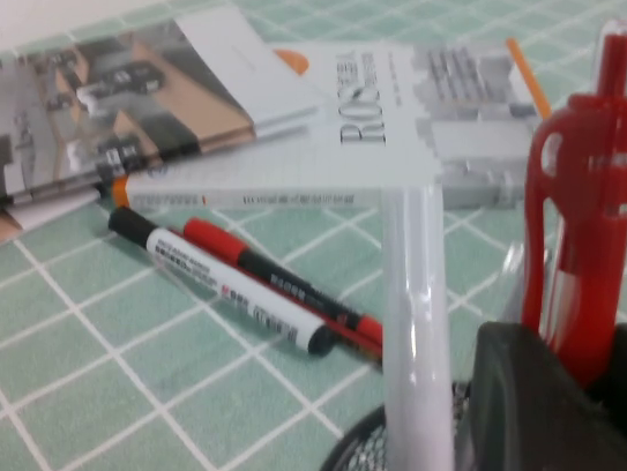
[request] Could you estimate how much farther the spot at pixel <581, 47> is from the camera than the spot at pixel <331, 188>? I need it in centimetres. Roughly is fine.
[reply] approx. 16 cm
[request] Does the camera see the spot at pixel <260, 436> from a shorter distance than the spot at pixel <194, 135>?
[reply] yes
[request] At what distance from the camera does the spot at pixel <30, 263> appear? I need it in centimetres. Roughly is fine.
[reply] approx. 36 cm
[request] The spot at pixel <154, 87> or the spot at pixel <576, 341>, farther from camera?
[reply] the spot at pixel <154, 87>
